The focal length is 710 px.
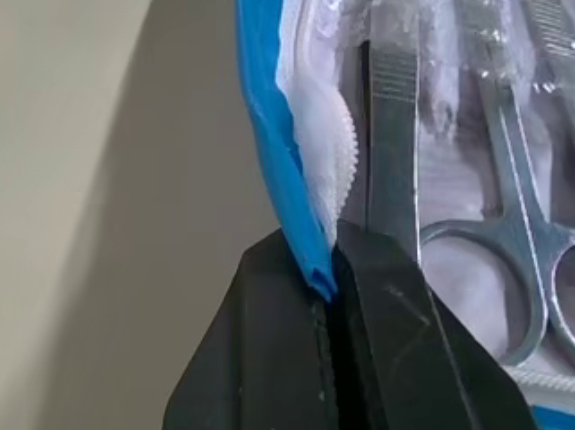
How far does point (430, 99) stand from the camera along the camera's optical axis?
12.6 cm

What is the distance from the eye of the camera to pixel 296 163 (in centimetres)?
9.1

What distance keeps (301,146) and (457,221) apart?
1.26 inches

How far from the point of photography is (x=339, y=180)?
99 millimetres

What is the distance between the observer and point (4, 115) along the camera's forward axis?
11.5 centimetres

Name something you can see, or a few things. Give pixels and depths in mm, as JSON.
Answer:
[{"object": "tweezers", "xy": [391, 104], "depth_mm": 121}]

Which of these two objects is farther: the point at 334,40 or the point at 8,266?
the point at 334,40

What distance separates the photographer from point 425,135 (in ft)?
0.403

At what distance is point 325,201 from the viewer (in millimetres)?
89

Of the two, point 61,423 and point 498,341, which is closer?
point 61,423

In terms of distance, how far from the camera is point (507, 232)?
4.55 inches

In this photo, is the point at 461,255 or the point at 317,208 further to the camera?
the point at 461,255

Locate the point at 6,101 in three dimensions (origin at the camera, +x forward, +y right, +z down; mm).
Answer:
(116, -48, -20)

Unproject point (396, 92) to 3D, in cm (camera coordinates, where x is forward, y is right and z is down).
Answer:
(12.3, 1.9, -2.2)

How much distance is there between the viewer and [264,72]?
4.11 inches

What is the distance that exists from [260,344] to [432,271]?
0.048m

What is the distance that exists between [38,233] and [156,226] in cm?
1.8

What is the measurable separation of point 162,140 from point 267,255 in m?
0.042
